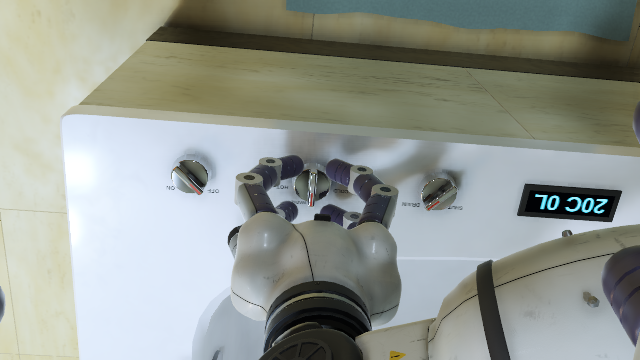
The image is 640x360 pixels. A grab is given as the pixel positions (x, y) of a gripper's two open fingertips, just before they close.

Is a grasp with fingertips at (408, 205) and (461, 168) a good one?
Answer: Yes

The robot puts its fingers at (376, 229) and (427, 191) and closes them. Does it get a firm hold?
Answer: No

